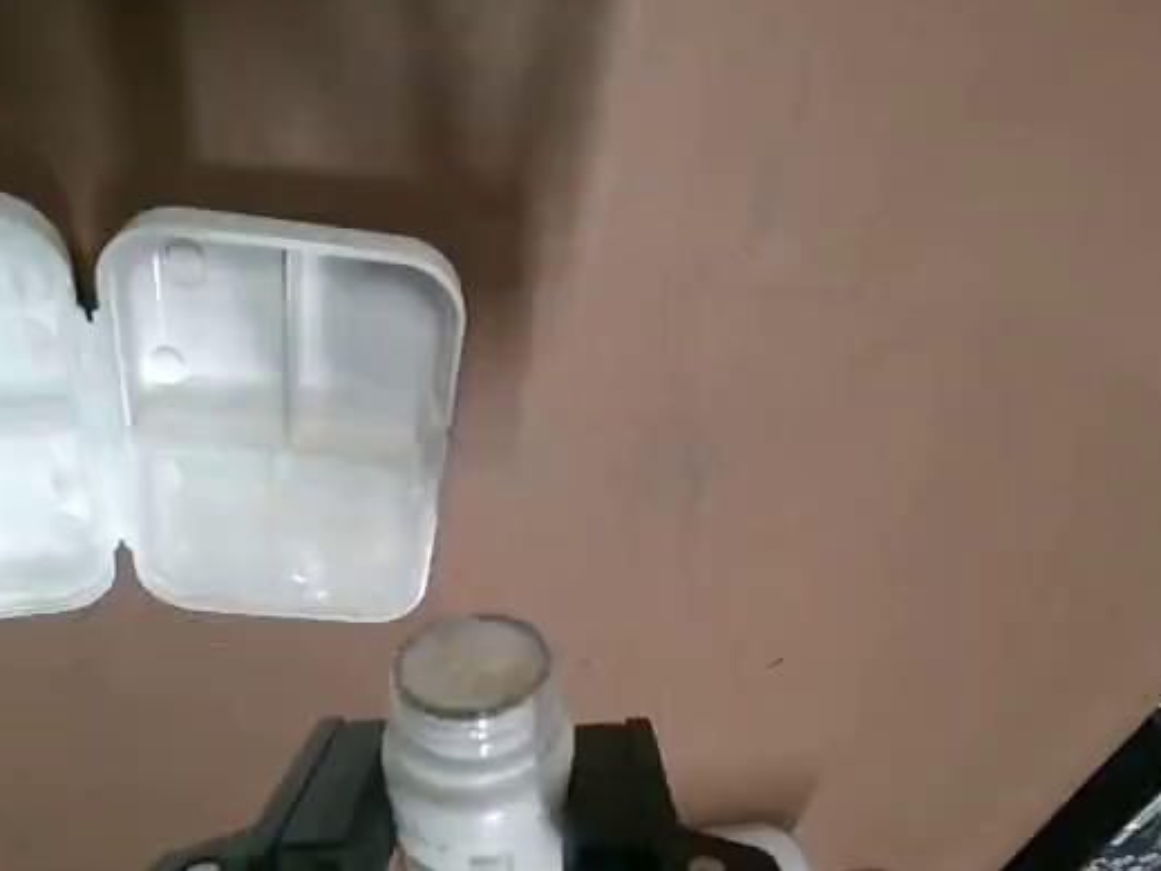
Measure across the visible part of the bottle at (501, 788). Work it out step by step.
Real size ~ 2.5 cm
Edges: (388, 788), (567, 788)
Size in pixels = 567 - 388 = 179 px
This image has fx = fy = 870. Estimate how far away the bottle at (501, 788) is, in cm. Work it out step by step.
Distance = focal length * real size / size in pixels = 870 * 2.5 / 179 = 12.2 cm
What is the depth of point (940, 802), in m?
0.445
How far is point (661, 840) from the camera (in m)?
0.106
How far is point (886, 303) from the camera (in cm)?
23.5
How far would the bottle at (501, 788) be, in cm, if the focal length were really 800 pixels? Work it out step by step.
Distance = focal length * real size / size in pixels = 800 * 2.5 / 179 = 11.2 cm
